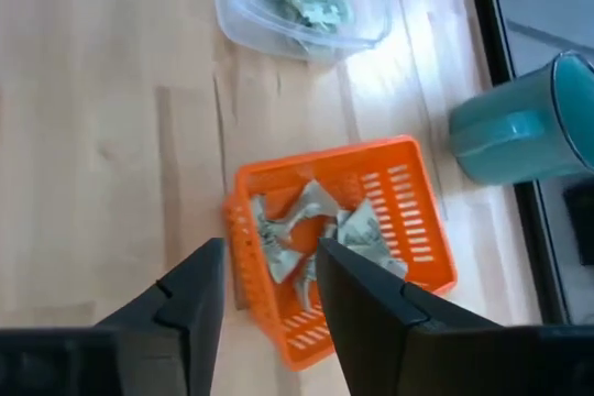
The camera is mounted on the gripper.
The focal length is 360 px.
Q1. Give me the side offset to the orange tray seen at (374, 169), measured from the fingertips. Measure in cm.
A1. right by 9.3

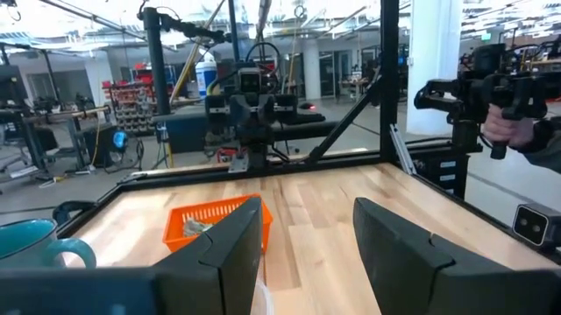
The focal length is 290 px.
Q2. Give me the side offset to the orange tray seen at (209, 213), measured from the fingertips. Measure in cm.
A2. left by 13.8

